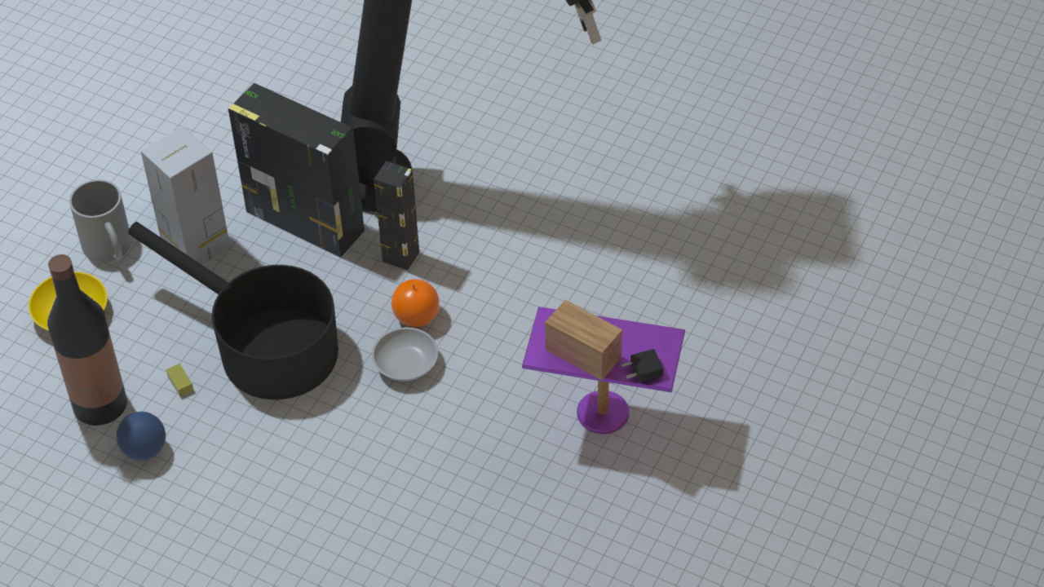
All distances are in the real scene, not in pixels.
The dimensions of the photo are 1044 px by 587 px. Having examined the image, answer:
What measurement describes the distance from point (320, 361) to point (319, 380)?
37 millimetres

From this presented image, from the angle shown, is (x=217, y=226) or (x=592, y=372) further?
(x=217, y=226)

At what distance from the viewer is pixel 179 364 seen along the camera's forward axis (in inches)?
118.21

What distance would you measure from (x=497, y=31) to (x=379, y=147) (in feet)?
1.435

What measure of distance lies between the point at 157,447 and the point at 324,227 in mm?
431

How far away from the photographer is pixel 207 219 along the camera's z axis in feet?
10.129

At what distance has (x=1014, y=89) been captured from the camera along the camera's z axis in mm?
3341

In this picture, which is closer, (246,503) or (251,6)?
(246,503)

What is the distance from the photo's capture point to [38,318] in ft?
10.045

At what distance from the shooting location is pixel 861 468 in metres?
2.885

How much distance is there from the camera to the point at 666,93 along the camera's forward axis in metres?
3.350

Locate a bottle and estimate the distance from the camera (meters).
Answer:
(84, 349), 2.830 meters

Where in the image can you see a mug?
(100, 220)

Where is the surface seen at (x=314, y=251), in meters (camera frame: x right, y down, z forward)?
(-0.306, -0.062, 3.153)

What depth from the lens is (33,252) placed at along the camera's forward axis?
3.163 meters

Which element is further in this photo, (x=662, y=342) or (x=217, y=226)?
(x=217, y=226)

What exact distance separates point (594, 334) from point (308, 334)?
48.2 cm

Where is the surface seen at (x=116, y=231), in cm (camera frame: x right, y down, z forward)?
(-59.1, -9.1, 311.3)

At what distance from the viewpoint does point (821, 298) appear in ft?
10.094
